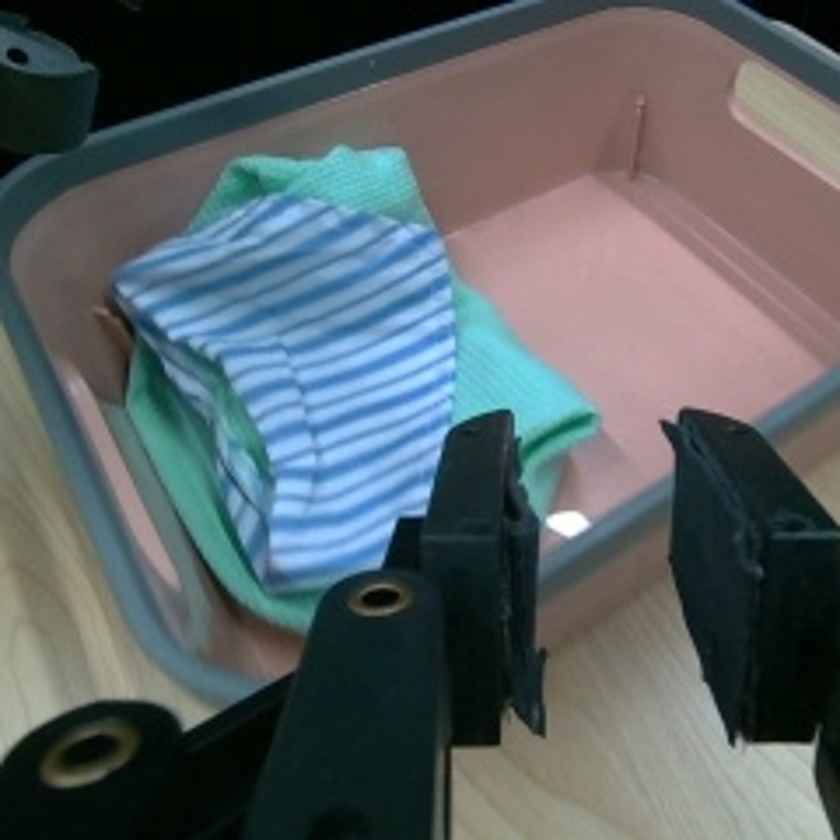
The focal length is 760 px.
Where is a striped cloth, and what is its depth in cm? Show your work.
Pixel: (288, 306)
Opposite edges: (215, 431), (449, 312)
Size in the image = √((449 − 215)² + (431 − 312)²) = 263 px
Actual size ≈ 8.6 cm
Depth = focal length × actual size / size in the image = 760 × 8.6 / 263 = 24.9 cm
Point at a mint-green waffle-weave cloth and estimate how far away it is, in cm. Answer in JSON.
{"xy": [358, 180], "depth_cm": 26.0}
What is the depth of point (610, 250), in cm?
33.3
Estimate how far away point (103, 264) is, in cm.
24.7
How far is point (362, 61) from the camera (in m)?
0.263
